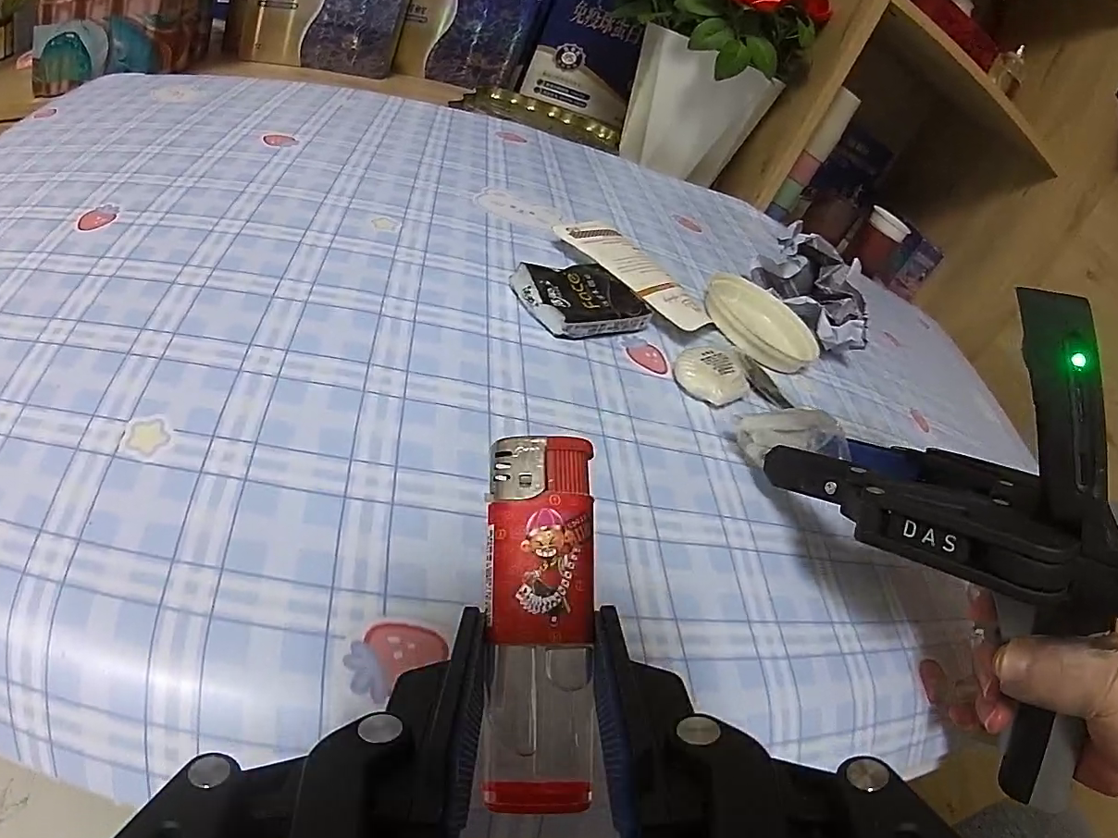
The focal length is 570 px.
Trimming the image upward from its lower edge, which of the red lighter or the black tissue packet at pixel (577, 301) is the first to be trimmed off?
the red lighter
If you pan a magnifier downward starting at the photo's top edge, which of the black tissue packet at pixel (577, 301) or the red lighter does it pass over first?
the black tissue packet
